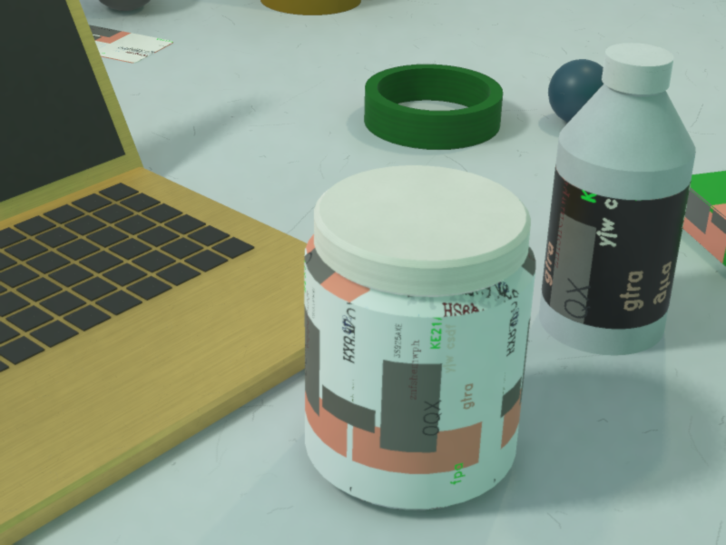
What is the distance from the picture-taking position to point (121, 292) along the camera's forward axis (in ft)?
1.952

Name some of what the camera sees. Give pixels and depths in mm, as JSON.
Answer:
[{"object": "bottle", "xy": [618, 209], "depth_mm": 541}]

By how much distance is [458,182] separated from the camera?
0.478 meters

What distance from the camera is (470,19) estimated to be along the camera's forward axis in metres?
1.011

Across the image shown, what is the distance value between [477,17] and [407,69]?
202 mm

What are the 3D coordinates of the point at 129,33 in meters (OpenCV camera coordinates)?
(-0.186, -0.190, 0.960)

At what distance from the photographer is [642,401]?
0.548 meters

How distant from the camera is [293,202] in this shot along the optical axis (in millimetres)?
713

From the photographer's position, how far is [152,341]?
0.560 meters

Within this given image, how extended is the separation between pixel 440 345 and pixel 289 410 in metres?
0.123

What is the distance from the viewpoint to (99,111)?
70.6 centimetres

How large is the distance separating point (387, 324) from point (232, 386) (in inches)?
4.81

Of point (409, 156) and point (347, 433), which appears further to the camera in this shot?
point (409, 156)

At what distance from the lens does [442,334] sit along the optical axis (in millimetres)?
433

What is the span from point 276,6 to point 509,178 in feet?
1.168

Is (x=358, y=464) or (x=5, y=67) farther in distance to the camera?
(x=5, y=67)

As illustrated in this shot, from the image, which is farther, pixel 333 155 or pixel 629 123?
pixel 333 155

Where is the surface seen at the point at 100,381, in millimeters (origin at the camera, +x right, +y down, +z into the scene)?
(-116, 48, 532)
